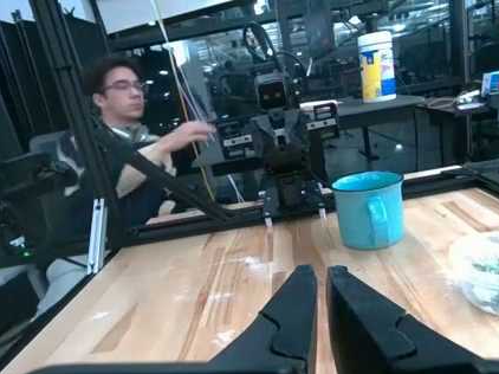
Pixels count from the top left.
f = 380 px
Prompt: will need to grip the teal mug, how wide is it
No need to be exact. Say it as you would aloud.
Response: Four inches.

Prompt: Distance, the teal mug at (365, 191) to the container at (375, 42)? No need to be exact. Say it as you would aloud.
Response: Thirty-six inches.

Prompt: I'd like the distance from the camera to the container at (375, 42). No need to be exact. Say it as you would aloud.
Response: Forty-nine inches.

